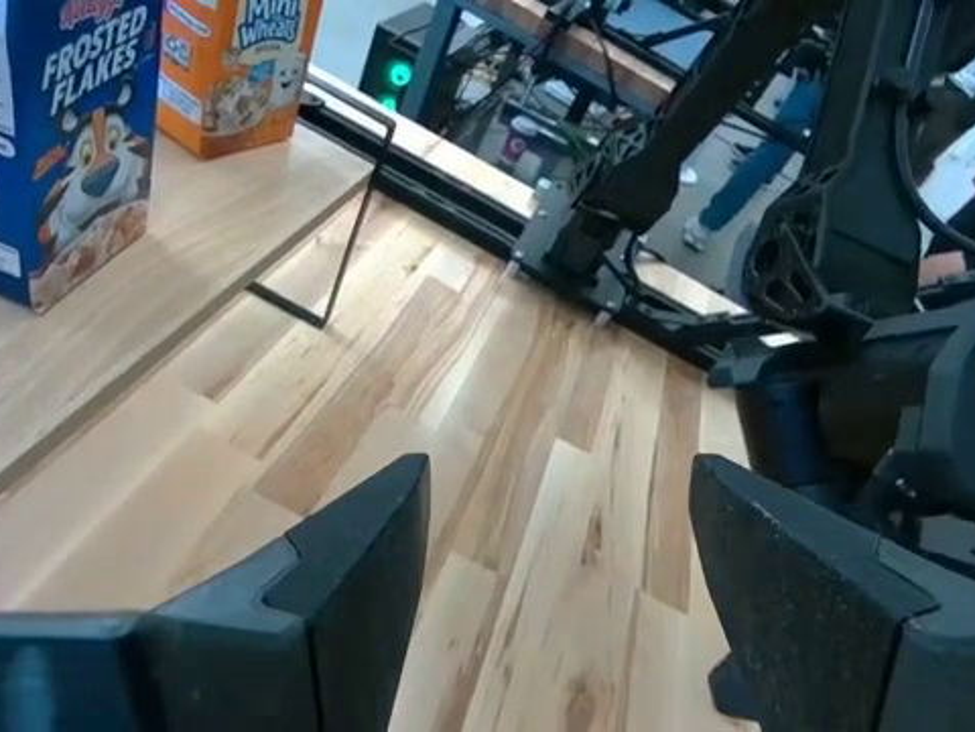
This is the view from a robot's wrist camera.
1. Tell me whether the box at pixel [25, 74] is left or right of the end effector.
left
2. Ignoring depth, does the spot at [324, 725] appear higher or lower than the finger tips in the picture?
lower
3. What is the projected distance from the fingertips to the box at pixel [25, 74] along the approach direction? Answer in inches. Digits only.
4.3
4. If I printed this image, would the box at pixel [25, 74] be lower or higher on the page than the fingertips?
higher
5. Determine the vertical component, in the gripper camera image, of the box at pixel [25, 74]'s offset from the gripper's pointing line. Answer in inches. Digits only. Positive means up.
2.8
